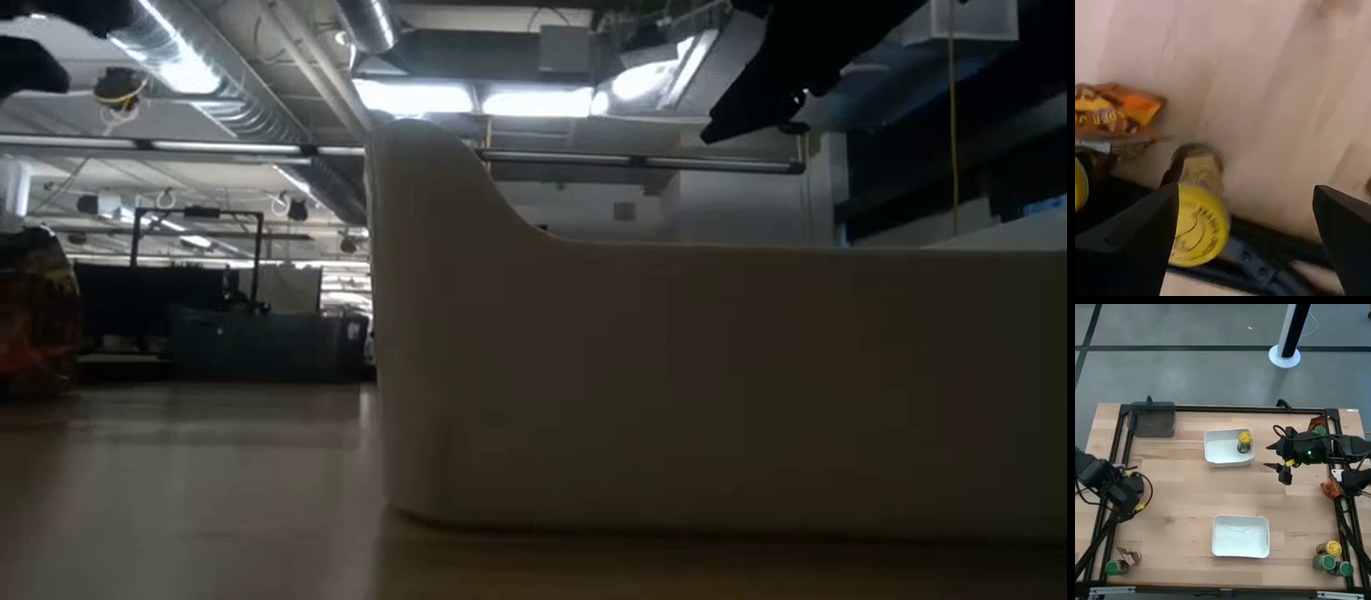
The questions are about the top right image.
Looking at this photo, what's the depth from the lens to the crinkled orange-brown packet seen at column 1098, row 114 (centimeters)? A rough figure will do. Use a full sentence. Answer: The range from the camera to the crinkled orange-brown packet seen at column 1098, row 114 is 15 cm.
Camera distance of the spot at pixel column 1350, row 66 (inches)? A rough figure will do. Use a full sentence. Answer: The spot at pixel column 1350, row 66 has a depth from the camera of 9 in.
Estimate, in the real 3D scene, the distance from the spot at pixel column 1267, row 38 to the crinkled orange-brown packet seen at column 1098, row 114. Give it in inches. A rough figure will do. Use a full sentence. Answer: Between the spot at pixel column 1267, row 38 and the crinkled orange-brown packet seen at column 1098, row 114, the distance is 6 in.
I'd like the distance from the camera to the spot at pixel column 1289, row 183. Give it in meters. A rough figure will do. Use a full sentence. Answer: The spot at pixel column 1289, row 183 lies at roughly 0.26 m from the camera.
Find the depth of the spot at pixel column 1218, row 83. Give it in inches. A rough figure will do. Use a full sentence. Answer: The z-distance from the camera to the spot at pixel column 1218, row 83 is 9 in.
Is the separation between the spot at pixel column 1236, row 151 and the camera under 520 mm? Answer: Yep.
